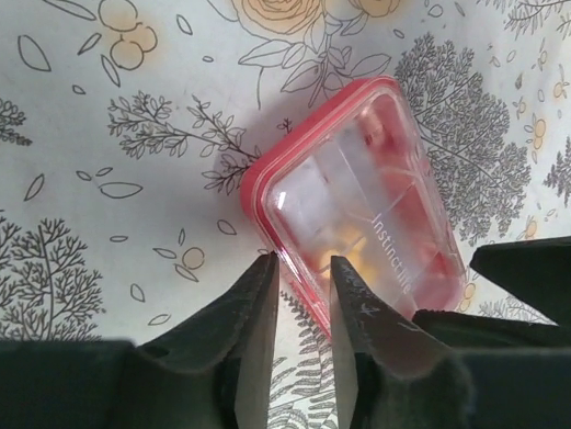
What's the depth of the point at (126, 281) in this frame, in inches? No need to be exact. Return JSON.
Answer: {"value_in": 5}
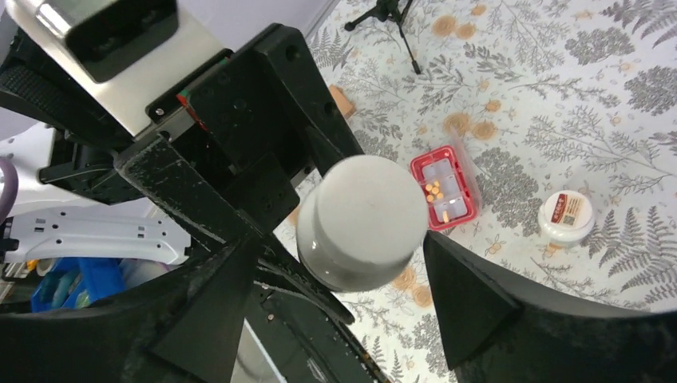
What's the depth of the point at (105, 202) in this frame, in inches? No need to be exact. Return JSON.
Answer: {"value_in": 11}
